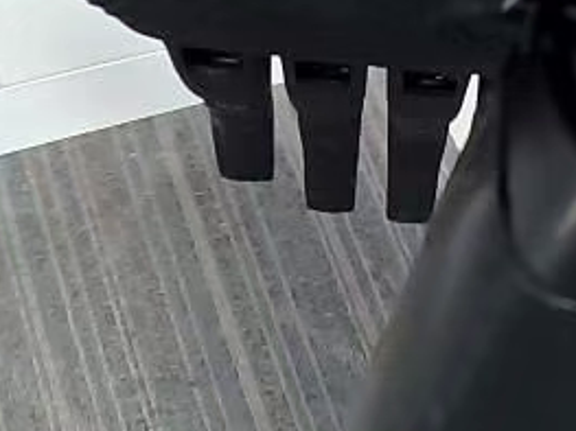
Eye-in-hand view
<question>depth of the spot at (150, 333)</question>
<answer>66.3cm.</answer>
<question>depth of the spot at (125, 379)</question>
<answer>65.1cm.</answer>
<question>depth of the spot at (279, 237)</question>
<answer>68.2cm.</answer>
<question>depth of the spot at (561, 200)</question>
<answer>4.7cm.</answer>
<question>depth of the spot at (406, 362)</question>
<answer>6.6cm.</answer>
